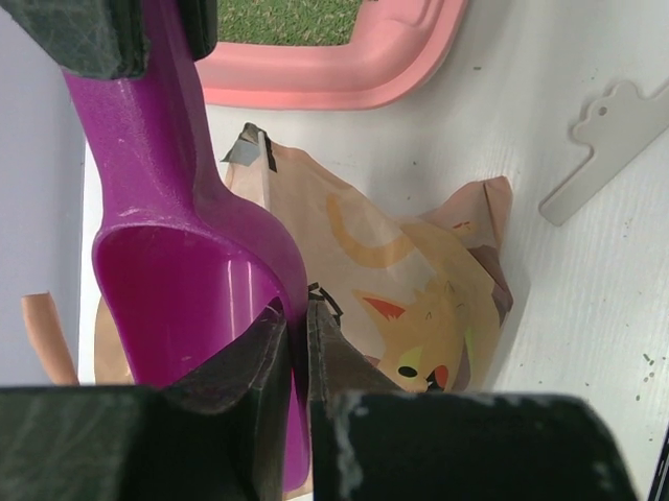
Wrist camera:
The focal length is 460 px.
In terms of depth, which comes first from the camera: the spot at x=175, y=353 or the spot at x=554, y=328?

spot at x=175, y=353

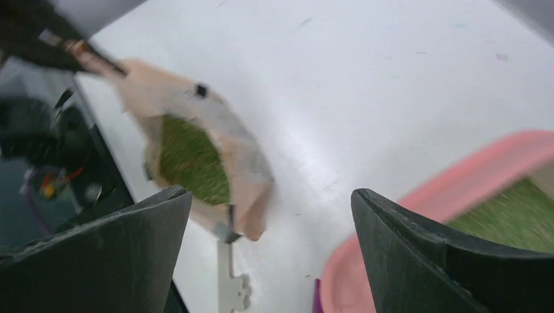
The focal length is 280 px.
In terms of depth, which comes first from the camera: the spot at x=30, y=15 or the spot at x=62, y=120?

spot at x=30, y=15

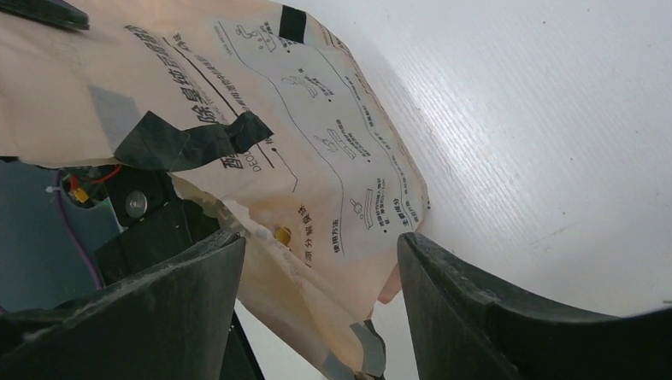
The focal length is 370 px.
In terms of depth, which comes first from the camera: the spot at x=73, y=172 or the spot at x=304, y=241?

spot at x=304, y=241

